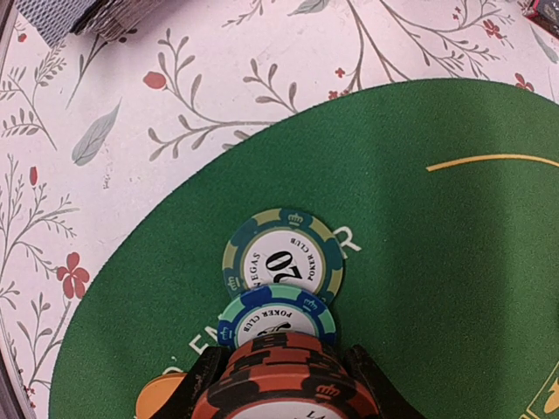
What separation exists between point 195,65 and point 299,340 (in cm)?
10.3

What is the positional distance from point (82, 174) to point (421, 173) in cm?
13.1

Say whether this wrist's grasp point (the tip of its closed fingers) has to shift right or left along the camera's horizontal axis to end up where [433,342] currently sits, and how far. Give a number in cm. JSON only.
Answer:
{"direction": "right", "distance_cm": 5.9}

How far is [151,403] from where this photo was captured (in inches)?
3.64

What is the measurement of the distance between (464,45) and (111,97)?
15.9cm

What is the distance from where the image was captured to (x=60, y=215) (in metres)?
0.100

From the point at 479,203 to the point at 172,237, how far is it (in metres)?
0.118

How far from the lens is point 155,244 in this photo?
3.87 inches

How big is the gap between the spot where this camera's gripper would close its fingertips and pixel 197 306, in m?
0.035

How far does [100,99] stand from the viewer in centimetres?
10.2

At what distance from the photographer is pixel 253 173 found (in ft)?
0.330

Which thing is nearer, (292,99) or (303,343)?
(303,343)

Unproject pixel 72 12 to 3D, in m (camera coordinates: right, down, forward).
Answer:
(-0.079, -0.074, 0.077)

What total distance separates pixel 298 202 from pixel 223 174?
0.027 m

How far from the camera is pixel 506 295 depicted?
0.330 ft

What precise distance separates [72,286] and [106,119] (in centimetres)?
7.0

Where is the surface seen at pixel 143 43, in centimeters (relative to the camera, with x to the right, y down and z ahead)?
(-5.8, -6.9, 10.4)

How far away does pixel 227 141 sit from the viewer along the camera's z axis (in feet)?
0.337

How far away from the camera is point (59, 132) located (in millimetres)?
101

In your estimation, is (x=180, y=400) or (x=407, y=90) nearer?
(x=180, y=400)

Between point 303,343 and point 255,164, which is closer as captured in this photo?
point 303,343

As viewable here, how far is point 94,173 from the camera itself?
0.101 m

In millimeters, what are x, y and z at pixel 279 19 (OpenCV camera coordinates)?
(0, -77, 106)

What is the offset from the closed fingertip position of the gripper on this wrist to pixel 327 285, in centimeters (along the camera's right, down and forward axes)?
(1.4, -2.6, 0.3)

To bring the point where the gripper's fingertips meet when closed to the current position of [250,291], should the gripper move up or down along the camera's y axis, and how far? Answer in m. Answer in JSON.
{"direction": "up", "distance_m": 0.026}
